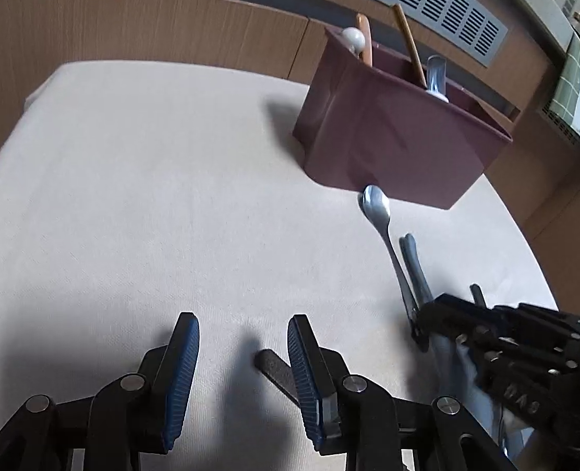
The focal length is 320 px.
Of the surface at (45,355) and the surface at (120,63), the one nearer the lens is the surface at (45,355).
The distance of the surface at (206,265) from the surface at (159,334) is about 47 millimeters.
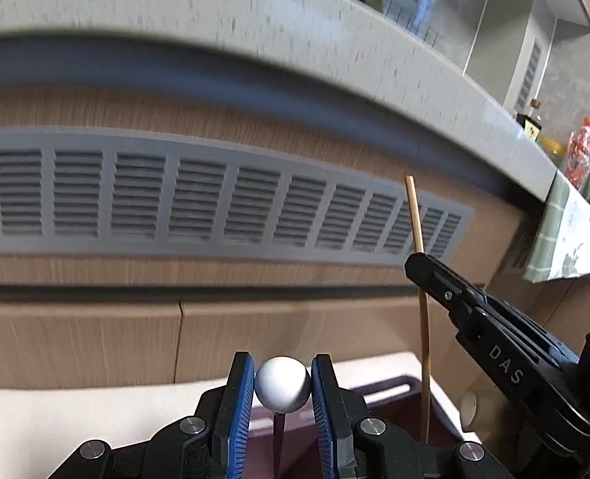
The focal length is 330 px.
Of the surface at (472,59) and the surface at (96,404), the one nearer the lens is the surface at (96,404).
The distance of the surface at (96,404) from the surface at (371,468) is about 264 millimeters.
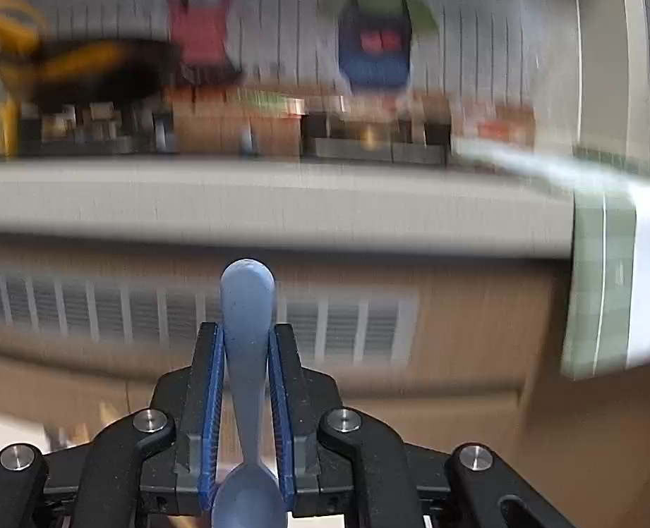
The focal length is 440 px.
Of the surface at (568,79) and the surface at (125,192), the one nearer the lens is the surface at (125,192).
The distance of the surface at (394,145) from the surface at (401,69) is about 362 millimeters.
